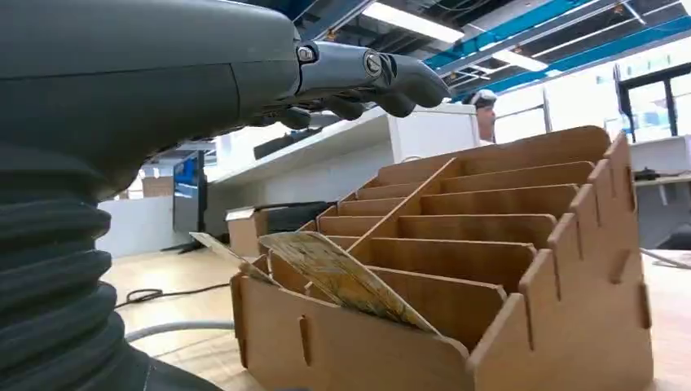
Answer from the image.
**depth from camera for point (419, 150)
Give it in mm.**
532 millimetres.

